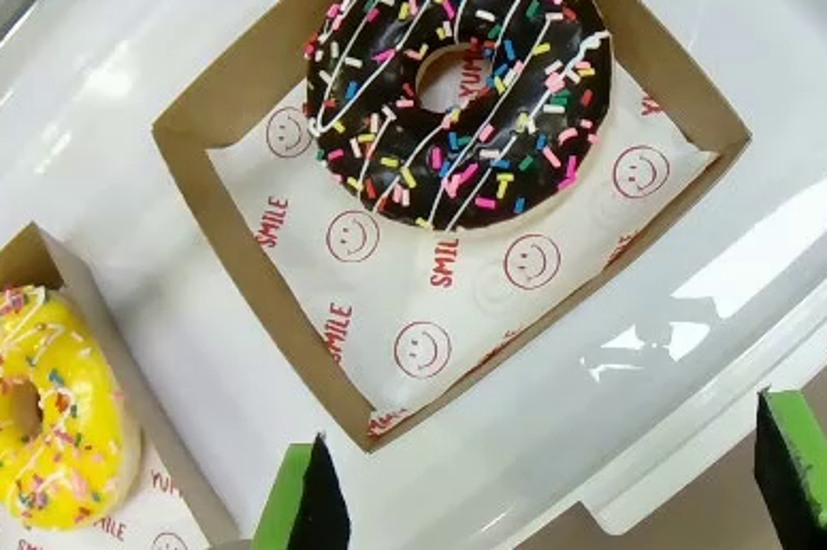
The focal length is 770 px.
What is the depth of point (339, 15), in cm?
22.5
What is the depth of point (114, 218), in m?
0.271
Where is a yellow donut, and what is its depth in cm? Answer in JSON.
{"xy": [50, 433], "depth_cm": 22.6}
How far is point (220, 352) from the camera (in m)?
0.256
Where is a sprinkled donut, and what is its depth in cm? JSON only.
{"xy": [476, 165], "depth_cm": 21.1}
